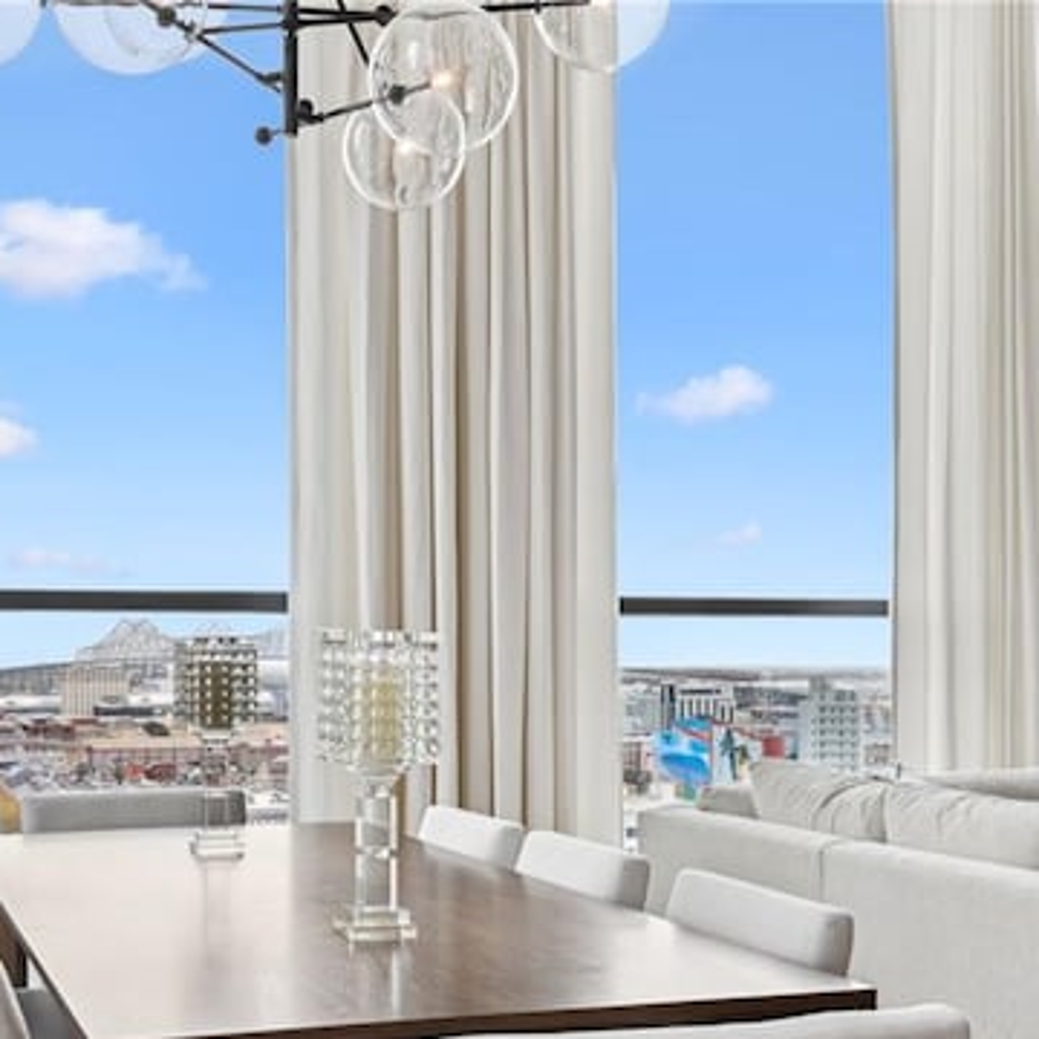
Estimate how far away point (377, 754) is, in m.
2.127
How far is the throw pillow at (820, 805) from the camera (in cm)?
369.0
